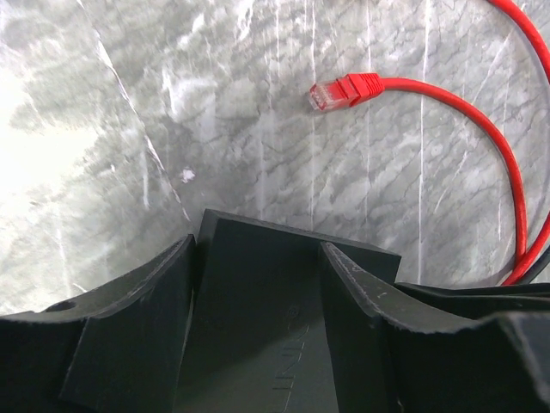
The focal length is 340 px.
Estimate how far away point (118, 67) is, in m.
0.135
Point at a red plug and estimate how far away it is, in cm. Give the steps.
Position in the image: (352, 89)
Endpoints: (342, 77), (350, 105)
Size in the image = sqrt((350 - 342)^2 + (105 - 77)^2) = 29 px
Actual size ≈ 1.5 cm
Distance from the camera = focal length * actual size / size in the image = 340 * 1.5 / 29 = 17.6 cm
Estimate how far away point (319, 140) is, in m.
0.175
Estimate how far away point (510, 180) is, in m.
0.238
